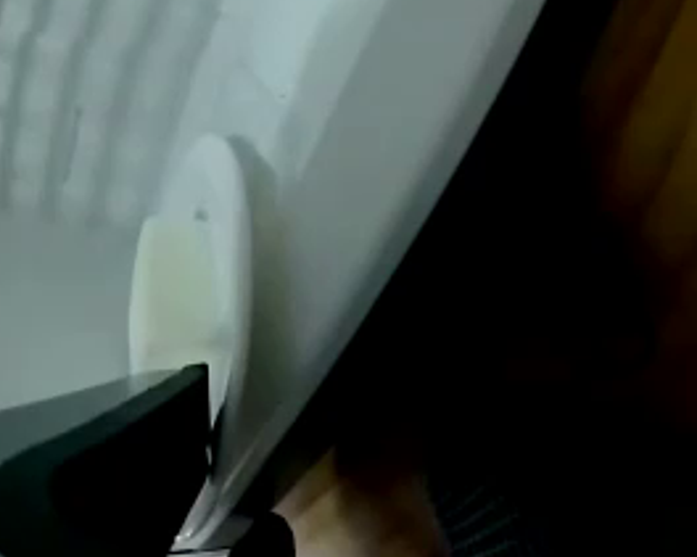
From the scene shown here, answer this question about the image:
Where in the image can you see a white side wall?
(434, 88)

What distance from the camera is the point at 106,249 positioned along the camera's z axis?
237 millimetres

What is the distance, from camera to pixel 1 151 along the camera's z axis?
181mm

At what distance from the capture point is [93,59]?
0.17 m

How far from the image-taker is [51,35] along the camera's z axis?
0.15 metres

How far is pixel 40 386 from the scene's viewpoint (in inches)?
6.50

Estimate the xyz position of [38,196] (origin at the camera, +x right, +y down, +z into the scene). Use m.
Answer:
(-0.201, -0.043, 0.211)

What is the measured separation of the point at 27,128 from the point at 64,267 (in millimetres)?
89

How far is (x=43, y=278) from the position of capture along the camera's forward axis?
0.20 metres

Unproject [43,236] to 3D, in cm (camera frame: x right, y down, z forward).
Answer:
(-19.5, -1.8, 21.5)

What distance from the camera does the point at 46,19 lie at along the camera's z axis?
0.14 metres

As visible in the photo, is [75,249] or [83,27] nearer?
[83,27]

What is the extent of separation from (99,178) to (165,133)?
55mm

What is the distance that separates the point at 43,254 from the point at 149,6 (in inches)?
6.48

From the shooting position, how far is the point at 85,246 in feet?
0.75

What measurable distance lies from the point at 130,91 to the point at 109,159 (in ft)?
0.16
